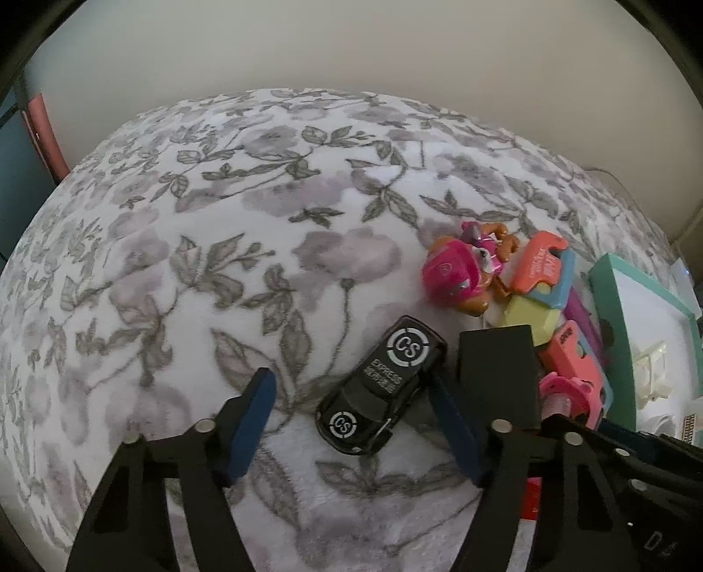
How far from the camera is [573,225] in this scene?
0.203 m

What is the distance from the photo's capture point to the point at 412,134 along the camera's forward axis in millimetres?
257

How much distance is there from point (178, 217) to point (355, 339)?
164mm

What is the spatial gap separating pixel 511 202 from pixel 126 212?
37.7 cm

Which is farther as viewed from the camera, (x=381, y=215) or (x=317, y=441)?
(x=381, y=215)

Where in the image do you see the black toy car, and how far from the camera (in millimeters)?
(382,387), 108 millimeters

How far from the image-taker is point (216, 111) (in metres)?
0.300

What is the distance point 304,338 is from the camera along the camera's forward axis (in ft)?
0.463

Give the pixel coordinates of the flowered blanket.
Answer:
[220, 247]

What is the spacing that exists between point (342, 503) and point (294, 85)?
0.537 meters

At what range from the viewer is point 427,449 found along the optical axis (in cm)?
11.6

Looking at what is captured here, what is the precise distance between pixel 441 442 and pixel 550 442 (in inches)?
2.54

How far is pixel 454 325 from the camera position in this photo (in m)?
0.148

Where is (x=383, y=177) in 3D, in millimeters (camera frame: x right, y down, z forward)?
(26, -99, 196)

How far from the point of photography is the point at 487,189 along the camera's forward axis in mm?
211

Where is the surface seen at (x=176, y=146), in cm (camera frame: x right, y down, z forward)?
(-22.3, -20.0, 25.1)

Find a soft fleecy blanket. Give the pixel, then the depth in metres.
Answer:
[246,247], 0.168 metres

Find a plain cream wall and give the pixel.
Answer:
(352, 44)

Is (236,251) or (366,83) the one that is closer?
(236,251)

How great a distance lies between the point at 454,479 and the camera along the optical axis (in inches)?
4.22
